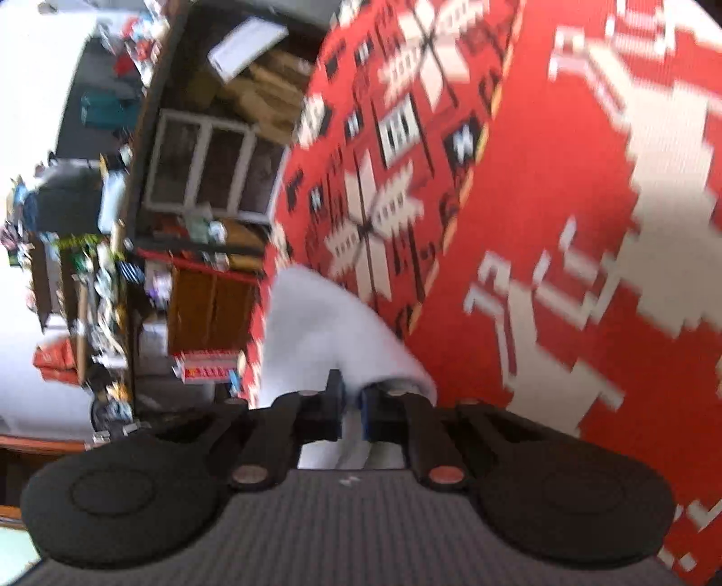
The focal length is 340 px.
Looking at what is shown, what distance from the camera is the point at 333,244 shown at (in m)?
0.221

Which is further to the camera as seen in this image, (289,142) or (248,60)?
(289,142)

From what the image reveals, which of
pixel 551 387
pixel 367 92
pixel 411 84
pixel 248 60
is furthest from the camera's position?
pixel 248 60

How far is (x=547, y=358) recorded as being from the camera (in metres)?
0.100

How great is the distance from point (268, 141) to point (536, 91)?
151.8 centimetres

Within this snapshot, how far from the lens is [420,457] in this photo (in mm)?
60

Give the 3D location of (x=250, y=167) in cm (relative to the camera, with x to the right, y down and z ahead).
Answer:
(-46.0, -60.3, 142.5)

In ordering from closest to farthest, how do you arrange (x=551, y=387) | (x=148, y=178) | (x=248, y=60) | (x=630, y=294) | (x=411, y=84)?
(x=630, y=294) < (x=551, y=387) < (x=411, y=84) < (x=248, y=60) < (x=148, y=178)

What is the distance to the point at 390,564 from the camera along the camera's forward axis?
3.5 cm

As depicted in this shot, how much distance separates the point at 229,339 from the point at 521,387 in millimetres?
1689

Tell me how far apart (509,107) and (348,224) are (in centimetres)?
12.1

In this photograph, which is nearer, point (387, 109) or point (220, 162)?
point (387, 109)

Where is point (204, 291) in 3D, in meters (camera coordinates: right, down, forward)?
(-0.657, -0.026, 1.417)

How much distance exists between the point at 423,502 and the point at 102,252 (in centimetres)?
160.1

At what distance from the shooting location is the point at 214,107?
118.7cm

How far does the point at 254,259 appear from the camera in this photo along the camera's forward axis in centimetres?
141.9

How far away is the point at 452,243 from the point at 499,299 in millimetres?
34

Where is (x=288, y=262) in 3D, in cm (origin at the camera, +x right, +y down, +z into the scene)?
(-5.2, -3.0, 28.4)

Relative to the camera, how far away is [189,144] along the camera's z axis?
1.227 metres

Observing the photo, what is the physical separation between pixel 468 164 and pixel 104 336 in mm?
1751

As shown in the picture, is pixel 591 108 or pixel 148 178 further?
pixel 148 178

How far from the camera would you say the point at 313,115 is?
0.253 m

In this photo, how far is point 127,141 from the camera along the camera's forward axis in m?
0.928
